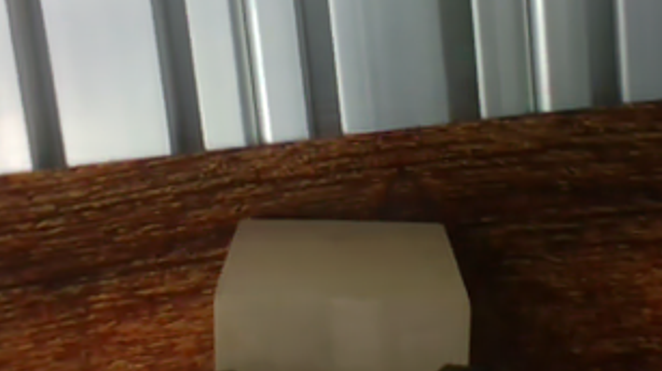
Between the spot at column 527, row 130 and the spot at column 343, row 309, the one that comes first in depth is the spot at column 343, row 309.
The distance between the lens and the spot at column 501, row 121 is 272 millimeters.
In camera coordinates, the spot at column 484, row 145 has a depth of 274 millimeters.
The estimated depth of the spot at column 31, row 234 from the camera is 285 millimeters.
